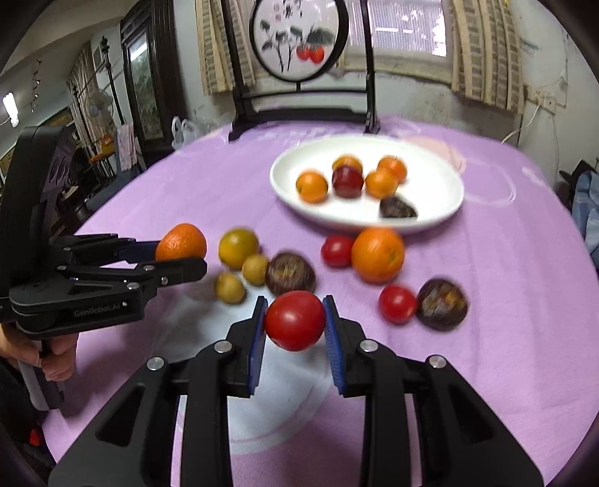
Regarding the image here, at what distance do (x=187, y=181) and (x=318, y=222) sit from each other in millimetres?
268

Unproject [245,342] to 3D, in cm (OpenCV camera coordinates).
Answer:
(-1.9, 3.6, 7.9)

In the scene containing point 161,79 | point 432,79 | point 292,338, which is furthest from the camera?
point 161,79

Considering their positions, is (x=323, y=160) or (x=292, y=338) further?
(x=323, y=160)

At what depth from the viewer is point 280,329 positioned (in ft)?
0.321

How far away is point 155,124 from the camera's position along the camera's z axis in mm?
1283

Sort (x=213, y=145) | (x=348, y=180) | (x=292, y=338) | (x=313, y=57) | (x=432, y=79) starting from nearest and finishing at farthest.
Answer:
(x=292, y=338), (x=348, y=180), (x=313, y=57), (x=213, y=145), (x=432, y=79)

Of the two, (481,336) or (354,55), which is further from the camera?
(354,55)

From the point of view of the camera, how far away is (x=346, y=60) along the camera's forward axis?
31.20 inches

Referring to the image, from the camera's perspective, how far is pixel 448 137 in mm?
385

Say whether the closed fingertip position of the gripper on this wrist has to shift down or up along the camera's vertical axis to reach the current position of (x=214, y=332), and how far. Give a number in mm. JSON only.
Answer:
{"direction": "down", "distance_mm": 35}

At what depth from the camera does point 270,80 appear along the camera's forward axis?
1.008 metres

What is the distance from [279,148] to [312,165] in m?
0.112

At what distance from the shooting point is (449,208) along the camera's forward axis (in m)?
0.205

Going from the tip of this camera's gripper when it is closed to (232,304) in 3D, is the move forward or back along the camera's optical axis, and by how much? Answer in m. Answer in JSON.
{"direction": "forward", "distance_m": 0.060}

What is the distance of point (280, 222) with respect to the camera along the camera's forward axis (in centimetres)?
26.1

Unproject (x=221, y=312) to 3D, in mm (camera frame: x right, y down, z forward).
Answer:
(-65, 58, 184)

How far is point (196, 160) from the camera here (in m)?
0.442

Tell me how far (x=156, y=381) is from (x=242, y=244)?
158mm

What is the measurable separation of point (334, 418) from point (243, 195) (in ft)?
0.930

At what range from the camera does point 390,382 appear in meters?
0.055

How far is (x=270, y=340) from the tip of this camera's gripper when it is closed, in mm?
53

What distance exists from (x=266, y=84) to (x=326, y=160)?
103.0 centimetres

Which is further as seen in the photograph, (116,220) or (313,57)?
(313,57)

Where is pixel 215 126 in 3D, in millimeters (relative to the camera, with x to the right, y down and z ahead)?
(-556, -810, 1364)

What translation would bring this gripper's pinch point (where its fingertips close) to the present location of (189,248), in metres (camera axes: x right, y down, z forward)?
(-0.081, -0.034, 0.029)

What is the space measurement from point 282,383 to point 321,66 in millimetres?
514
